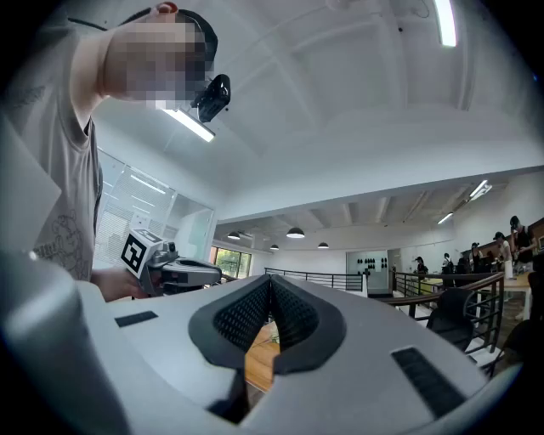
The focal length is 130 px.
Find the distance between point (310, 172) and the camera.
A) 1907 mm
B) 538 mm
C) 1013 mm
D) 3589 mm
A
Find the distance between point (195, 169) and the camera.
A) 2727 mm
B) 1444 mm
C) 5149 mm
A
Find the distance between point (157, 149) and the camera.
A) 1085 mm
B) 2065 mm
B
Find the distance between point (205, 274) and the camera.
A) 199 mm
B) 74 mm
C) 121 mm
A
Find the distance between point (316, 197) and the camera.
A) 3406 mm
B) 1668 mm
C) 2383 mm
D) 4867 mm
B
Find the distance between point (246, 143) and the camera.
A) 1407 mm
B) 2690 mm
B
